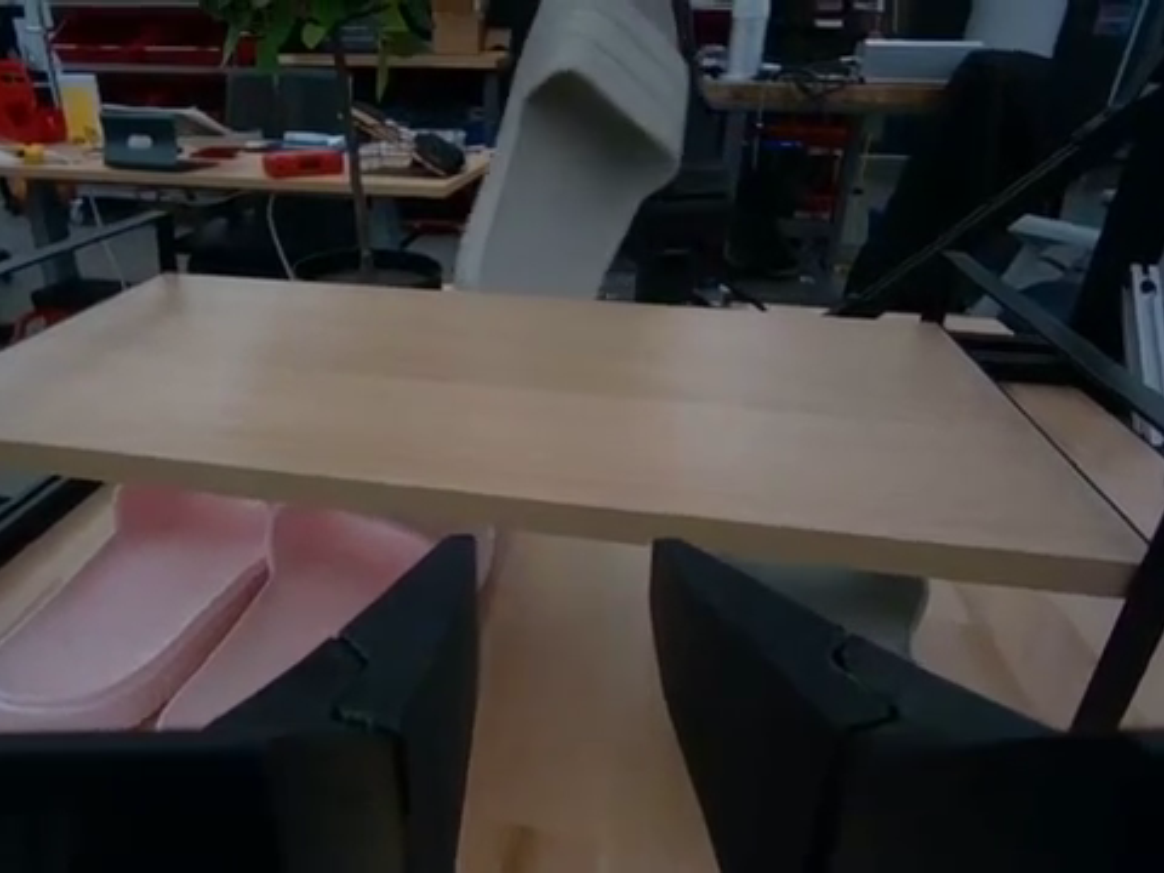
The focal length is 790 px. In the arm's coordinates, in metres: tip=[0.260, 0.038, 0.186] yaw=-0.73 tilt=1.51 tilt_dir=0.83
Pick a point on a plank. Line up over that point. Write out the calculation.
Plank: at (772, 435)
Where the gripper would land: (549, 819)
Offset right in the picture ≈ 0.082 m
Offset up in the picture ≈ 0.145 m
Picture right, in the arm's axes = (cos(yaw), sin(yaw)) = (cos(-0.73), sin(-0.73)) = (0.745, -0.667)
Picture up, in the arm's axes = (-sin(yaw), cos(yaw)) = (0.667, 0.745)
Move = offset right × picture right + offset up × picture up = 0.082 × (0.745, -0.667) + 0.145 × (0.667, 0.745) = (0.158, 0.053) m
New position = tip + move = (0.260, 0.038) + (0.158, 0.053) = (0.418, 0.091) m
Distance to move = √(0.158² + 0.053²) = 0.167 m
Lined up already (within 0.02 m)? 0.167 ≥ 0.02, so no
